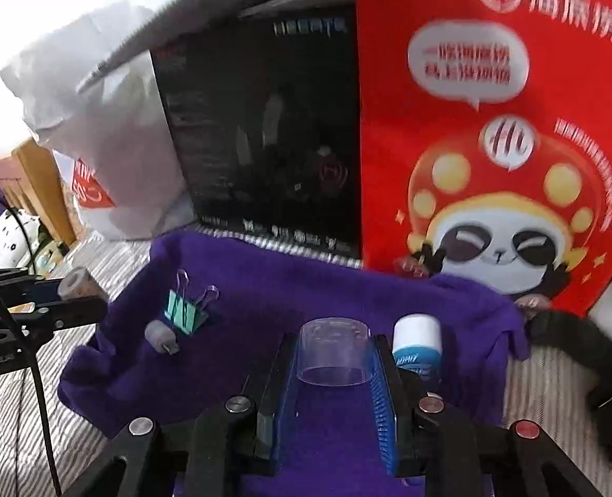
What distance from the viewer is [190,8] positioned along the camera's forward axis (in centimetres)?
14.3

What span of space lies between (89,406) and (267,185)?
10.40 inches

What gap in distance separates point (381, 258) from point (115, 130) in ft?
0.97

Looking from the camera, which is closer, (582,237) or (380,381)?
(380,381)

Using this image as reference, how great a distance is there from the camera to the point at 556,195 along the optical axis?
0.16 m

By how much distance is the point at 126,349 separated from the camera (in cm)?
25.5

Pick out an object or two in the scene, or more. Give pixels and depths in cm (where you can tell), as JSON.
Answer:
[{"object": "red panda bag", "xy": [510, 131], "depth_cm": 15.9}, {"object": "small grey cylinder", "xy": [160, 337], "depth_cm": 24.8}, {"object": "clear plastic cap", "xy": [335, 358]}, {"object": "teal binder clip", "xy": [183, 311], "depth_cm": 27.0}]

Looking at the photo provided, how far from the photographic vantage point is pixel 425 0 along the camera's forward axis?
0.430 ft

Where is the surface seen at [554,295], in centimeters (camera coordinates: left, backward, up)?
(-21.0, -20.9, -3.9)

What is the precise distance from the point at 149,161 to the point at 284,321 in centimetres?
23.0

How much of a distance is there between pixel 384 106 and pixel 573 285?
0.21m

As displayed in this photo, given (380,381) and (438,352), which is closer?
(380,381)

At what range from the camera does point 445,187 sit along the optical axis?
204 mm

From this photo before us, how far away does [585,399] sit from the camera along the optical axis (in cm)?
16.5

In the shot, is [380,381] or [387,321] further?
[387,321]

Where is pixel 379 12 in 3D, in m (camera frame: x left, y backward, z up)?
(-0.040, -0.147, 0.140)

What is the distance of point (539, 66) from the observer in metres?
0.12

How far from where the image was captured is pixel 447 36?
0.462 feet
